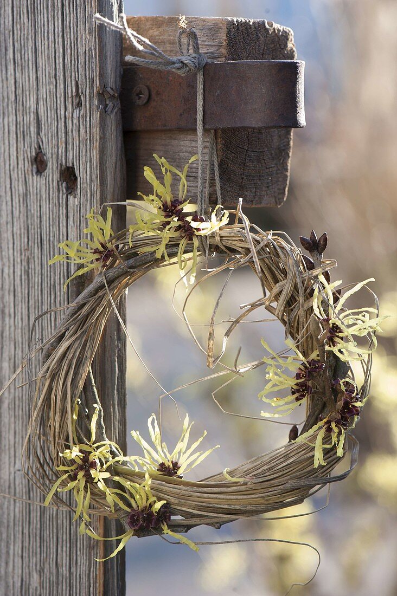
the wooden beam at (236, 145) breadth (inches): 3.6
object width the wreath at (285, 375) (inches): 5.8
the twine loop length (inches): 4.3
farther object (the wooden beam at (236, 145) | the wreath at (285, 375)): wooden beam
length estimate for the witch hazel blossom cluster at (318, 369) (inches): 3.7
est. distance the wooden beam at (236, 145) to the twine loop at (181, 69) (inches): 2.1
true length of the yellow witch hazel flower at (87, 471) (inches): 2.2
